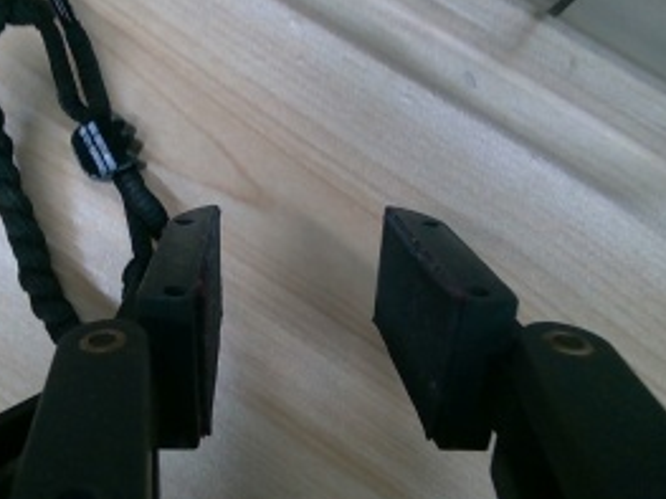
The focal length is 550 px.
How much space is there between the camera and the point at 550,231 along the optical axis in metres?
0.130

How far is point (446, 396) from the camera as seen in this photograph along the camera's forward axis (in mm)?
78

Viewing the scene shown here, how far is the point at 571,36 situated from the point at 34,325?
0.461 feet

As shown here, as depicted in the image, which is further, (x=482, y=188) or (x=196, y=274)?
(x=482, y=188)

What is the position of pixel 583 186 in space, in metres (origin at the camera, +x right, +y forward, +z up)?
(0.055, 0.130, 0.014)

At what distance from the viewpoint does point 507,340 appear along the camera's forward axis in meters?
0.076

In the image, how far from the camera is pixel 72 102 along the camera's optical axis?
0.380 feet

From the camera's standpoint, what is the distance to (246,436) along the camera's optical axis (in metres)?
0.127

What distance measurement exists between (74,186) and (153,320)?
0.071m

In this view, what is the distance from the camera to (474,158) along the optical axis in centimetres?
12.9

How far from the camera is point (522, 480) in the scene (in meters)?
0.067

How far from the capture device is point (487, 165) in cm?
12.9

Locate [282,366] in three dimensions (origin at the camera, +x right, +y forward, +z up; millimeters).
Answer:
(-12, 127, -27)

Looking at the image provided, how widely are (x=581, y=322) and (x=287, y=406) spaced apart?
2.67 inches

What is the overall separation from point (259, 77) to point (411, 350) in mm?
73

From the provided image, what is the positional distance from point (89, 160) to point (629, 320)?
0.125 metres

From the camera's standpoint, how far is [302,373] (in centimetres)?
12.8

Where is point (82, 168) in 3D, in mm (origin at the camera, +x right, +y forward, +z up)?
(-57, 118, 18)

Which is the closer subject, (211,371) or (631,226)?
(211,371)
